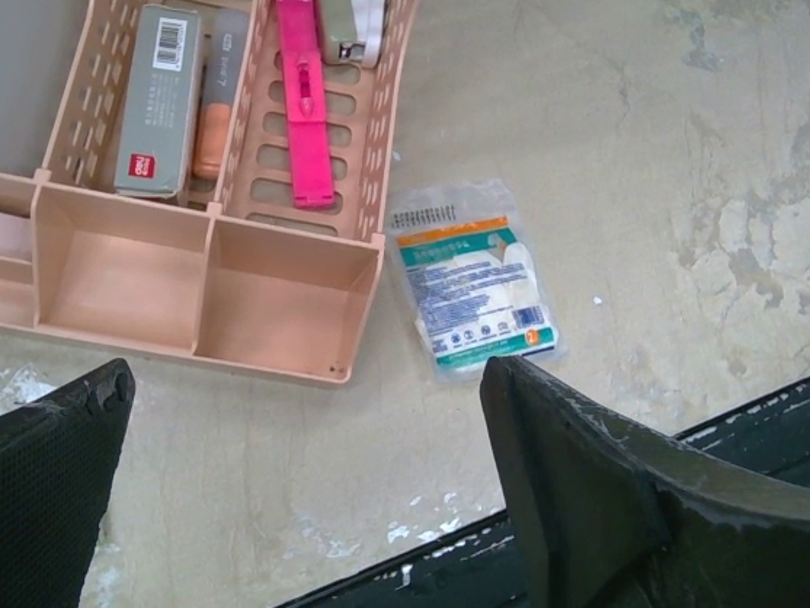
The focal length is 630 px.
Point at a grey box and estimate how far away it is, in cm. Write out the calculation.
Pixel: (165, 70)
Opposite edges: (127, 98), (197, 108)
Apparent size = √((197 - 127)² + (108 - 98)²) = 71 px
True size ≈ 3.7 cm
Distance from the camera = focal length · true size / apparent size = 630 · 3.7 / 71 = 32.8 cm
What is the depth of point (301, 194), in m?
0.385
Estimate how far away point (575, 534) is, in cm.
10.5
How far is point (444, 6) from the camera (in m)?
0.458
